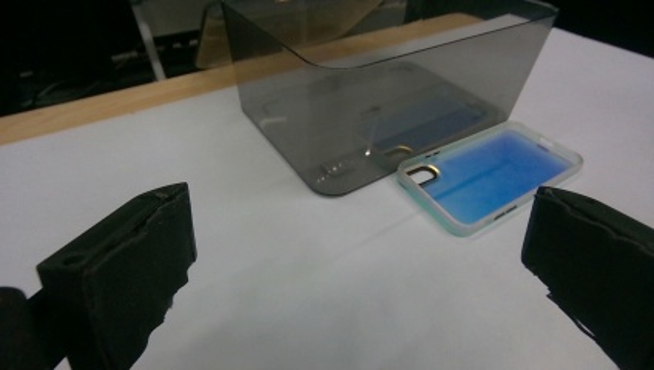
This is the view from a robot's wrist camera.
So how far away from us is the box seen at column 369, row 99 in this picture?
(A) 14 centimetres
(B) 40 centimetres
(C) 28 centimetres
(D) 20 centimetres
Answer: D
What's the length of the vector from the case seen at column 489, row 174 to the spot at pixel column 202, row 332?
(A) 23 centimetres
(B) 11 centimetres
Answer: A
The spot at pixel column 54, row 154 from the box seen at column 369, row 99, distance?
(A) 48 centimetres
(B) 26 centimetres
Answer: B
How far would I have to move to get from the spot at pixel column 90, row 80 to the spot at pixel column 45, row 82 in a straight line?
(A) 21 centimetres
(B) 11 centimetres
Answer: A
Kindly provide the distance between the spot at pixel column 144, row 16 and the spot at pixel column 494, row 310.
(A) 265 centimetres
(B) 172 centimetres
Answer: B
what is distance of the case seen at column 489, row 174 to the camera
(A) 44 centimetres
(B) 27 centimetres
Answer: B
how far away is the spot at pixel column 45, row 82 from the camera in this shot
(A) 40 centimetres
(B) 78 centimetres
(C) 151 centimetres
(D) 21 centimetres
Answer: C
